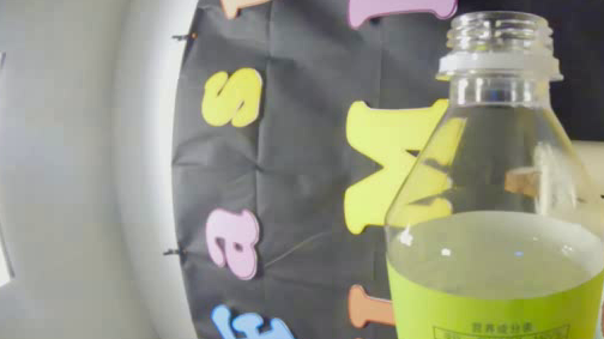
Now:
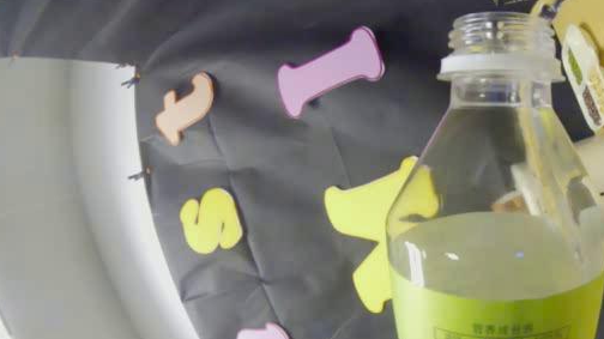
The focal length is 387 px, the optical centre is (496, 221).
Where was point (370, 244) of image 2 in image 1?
[374, 167]
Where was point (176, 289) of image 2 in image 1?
[171, 151]
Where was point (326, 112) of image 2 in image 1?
[384, 32]
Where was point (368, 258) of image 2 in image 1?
[367, 179]
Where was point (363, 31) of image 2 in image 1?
out of view
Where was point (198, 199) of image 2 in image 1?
[229, 73]
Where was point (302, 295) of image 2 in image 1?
[290, 192]
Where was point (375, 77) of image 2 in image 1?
[444, 15]
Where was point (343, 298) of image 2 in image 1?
[327, 208]
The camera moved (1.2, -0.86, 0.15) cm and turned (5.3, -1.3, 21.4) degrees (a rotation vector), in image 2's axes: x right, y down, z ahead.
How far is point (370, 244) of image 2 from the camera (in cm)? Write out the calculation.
In image 1: (374, 167)
Lens distortion: too large to triangulate
Depth by eye ≈ 81.6 cm
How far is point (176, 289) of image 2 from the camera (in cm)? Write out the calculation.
In image 1: (171, 151)
Lens distortion: too large to triangulate
Depth by eye ≈ 88.8 cm
